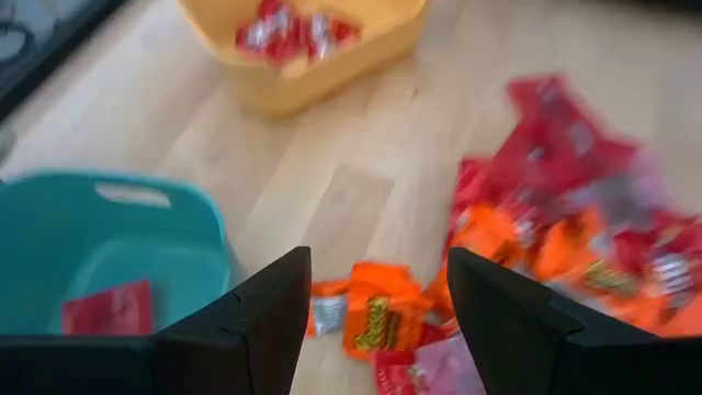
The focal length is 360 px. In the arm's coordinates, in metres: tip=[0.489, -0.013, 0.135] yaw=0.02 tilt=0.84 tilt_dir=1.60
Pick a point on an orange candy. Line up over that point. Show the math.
Orange candy: at (377, 318)
Where the gripper would land: (375, 322)
Gap right in the picture ≈ 0.001 m
Gap up in the picture ≈ 0.002 m
Picture right, in the arm's axes = (cos(yaw), sin(yaw)) = (cos(0.02), sin(0.02)) = (1.000, 0.020)
Picture up, in the arm's axes = (-sin(yaw), cos(yaw)) = (-0.020, 1.000)
Move = gap right × picture right + gap up × picture up = 0.001 × (1.000, 0.020) + 0.002 × (-0.020, 1.000) = (0.001, 0.002) m
Goal = tip + move = (0.489, -0.013) + (0.001, 0.002) = (0.490, -0.011) m
Length of the move = √(0.001² + 0.002²) = 0.002 m
Lined up already (within 0.02 m)? 0.002 < 0.02, so yes
